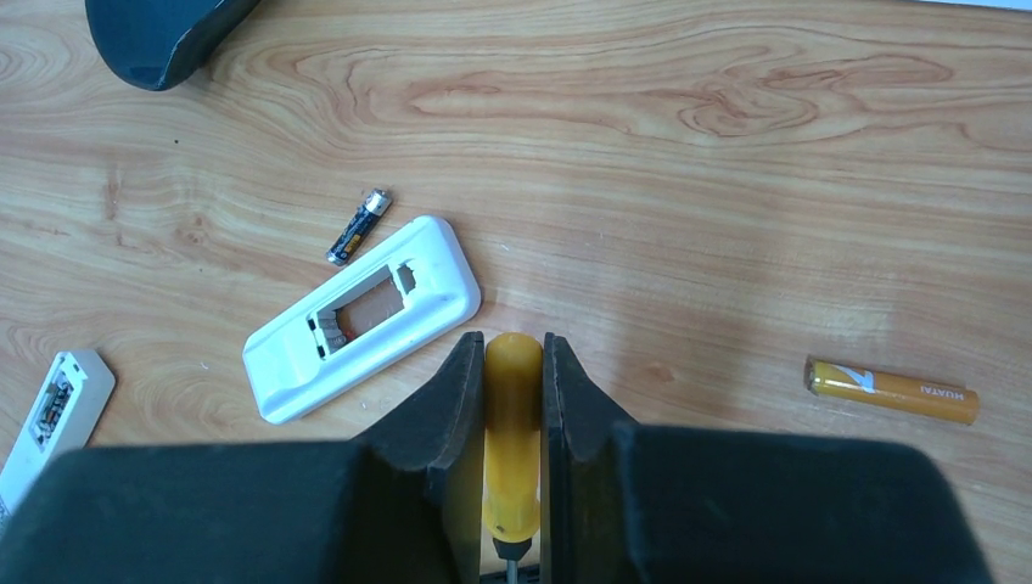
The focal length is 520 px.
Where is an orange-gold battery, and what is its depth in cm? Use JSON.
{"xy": [947, 402], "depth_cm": 15.3}
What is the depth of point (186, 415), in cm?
30.3
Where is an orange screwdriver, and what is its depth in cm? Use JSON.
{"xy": [514, 349], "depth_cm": 12.7}
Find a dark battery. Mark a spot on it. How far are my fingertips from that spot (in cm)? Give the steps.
Where the fingertips would meet: pixel (489, 352), depth ≈ 14.9 cm
Dark battery: pixel (377, 201), depth ≈ 24.3 cm
Ahead = object depth − fingertip depth = 24.3 − 14.9 = 9.4 cm
Right of the fingertips ≈ -5.6 cm
Down from the fingertips ≈ -5.9 cm
Straight-line distance = √(ahead² + right² + down²) = √(9.4² + (-5.6)² + (-5.9)²) = 12.4 cm
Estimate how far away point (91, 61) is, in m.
0.36
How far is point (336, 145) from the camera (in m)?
0.27
